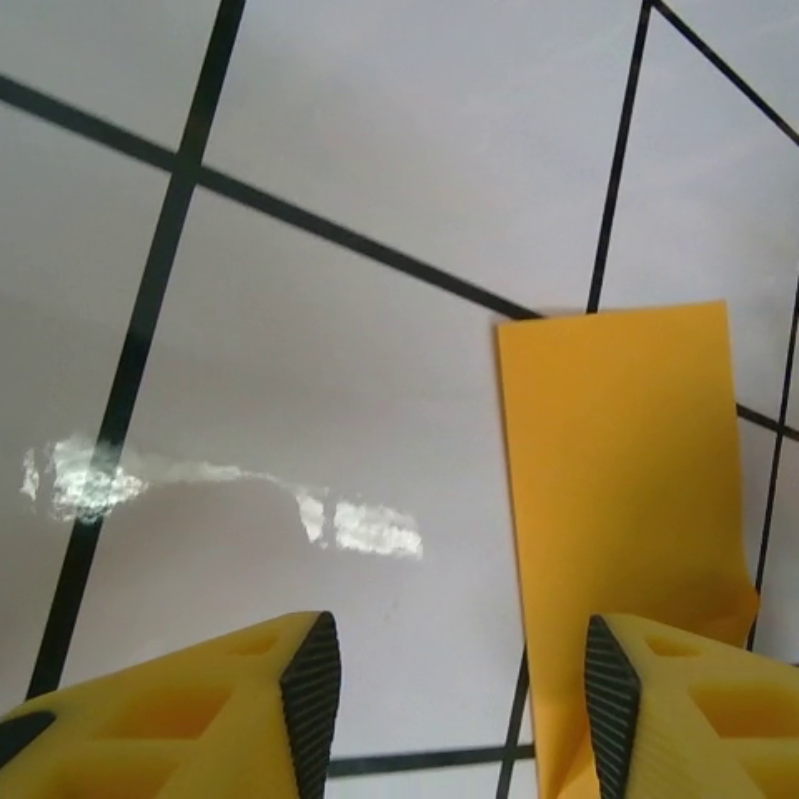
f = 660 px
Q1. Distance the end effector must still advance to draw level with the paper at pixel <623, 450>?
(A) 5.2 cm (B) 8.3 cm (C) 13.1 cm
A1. (B)

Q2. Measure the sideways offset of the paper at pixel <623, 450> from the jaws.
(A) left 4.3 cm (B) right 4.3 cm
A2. (B)

